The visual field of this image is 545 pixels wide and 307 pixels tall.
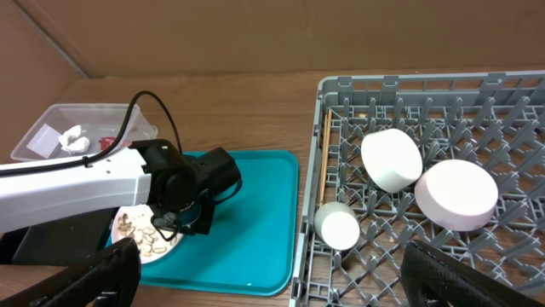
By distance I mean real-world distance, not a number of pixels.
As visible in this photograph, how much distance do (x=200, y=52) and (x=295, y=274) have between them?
668 millimetres

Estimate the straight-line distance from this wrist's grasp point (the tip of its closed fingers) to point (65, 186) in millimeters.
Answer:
274

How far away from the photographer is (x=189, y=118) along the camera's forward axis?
785 mm

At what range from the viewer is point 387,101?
0.62 m

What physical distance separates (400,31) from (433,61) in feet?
0.41

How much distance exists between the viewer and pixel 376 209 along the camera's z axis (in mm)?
526

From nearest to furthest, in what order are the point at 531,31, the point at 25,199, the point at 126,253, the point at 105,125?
the point at 126,253 < the point at 25,199 < the point at 531,31 < the point at 105,125

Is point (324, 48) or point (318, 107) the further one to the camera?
point (324, 48)

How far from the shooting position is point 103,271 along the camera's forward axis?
0.07 m

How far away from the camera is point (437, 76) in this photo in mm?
549

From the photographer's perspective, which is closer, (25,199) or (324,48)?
(25,199)

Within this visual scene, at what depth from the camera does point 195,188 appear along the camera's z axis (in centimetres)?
39.7

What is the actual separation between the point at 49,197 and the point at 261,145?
17.94 inches

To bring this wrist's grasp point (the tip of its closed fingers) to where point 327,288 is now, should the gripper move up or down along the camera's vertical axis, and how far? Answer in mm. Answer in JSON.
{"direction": "down", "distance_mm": 200}

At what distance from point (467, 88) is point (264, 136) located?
453mm

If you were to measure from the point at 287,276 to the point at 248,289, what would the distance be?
0.07m

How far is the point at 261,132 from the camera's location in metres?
0.70

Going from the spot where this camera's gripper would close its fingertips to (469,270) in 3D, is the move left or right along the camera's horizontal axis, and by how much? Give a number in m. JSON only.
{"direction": "right", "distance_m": 0.051}

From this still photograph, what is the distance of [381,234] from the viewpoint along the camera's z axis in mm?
502

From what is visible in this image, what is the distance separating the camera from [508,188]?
0.47 m

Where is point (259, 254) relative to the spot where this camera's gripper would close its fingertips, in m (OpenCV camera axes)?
(-0.020, 0.162, 0.436)

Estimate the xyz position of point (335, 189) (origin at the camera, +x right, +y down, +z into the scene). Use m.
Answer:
(0.135, 0.078, 0.574)

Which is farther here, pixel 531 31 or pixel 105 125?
pixel 105 125

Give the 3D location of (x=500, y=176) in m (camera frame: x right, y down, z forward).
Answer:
(0.409, 0.042, 0.486)

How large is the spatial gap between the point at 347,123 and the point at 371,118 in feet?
0.18

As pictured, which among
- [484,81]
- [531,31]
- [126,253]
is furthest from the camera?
[531,31]

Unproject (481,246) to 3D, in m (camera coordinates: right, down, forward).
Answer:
(0.334, 0.149, 0.431)
